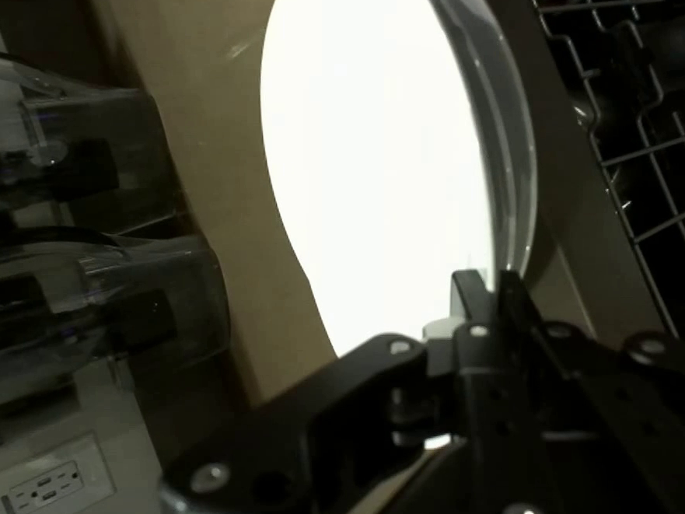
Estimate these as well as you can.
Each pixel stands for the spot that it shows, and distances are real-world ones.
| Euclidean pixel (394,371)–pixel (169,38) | 51.6 cm |
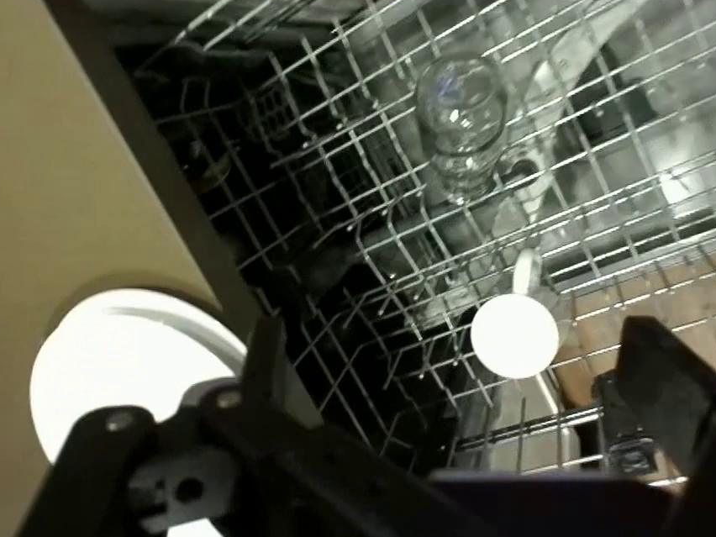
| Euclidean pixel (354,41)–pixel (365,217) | 18.8 cm |
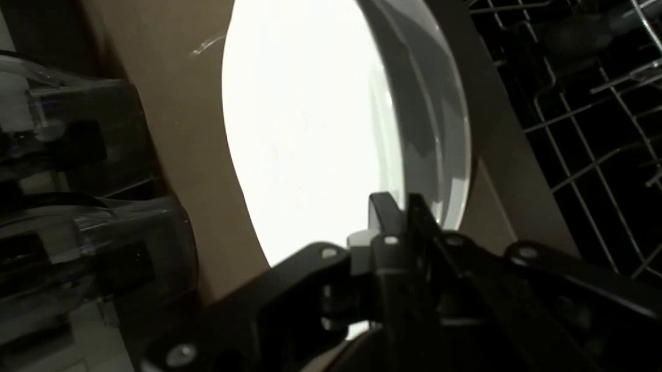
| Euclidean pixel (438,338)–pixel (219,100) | 35.9 cm |
